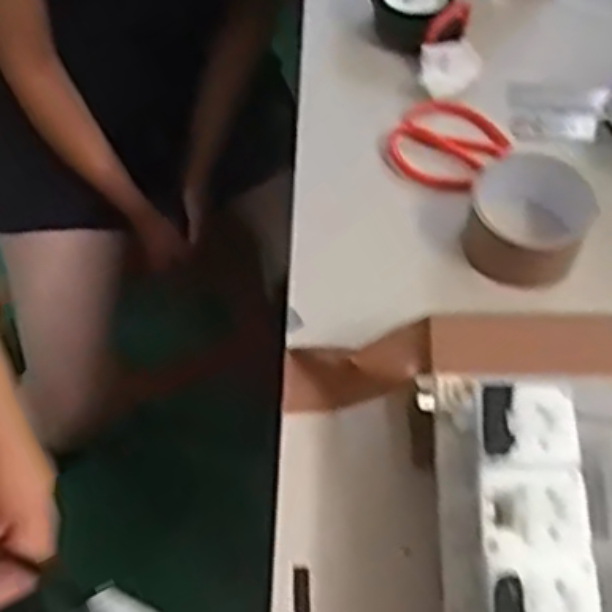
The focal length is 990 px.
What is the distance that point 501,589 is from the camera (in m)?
0.475

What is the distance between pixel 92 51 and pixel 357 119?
0.537 m

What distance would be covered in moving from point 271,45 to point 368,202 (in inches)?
22.23

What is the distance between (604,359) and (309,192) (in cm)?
26.2

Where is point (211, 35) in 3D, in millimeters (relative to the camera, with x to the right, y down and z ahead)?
(-117, -334, 1223)

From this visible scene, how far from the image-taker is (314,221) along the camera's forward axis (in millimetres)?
742

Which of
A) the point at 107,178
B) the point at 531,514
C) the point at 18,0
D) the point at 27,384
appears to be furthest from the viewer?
the point at 27,384

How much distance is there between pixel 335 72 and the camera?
0.805 metres

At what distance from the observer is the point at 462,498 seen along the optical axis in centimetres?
54.5

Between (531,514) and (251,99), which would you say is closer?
(531,514)

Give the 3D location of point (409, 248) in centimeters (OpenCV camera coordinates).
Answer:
(7.5, -4.2, 72.6)

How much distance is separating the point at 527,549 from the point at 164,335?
0.933 meters

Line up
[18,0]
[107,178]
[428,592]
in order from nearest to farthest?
[428,592]
[18,0]
[107,178]

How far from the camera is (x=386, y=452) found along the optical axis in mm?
621

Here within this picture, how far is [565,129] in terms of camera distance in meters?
0.830

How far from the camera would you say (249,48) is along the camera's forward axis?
1239 mm

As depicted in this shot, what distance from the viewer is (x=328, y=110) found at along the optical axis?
78.9 cm

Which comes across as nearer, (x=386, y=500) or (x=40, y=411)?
(x=386, y=500)

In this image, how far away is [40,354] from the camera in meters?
1.339

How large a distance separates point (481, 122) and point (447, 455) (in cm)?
33.2

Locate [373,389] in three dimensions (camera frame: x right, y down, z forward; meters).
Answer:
(0.043, 0.053, 0.636)

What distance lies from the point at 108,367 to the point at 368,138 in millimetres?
718

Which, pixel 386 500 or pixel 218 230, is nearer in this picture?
pixel 386 500
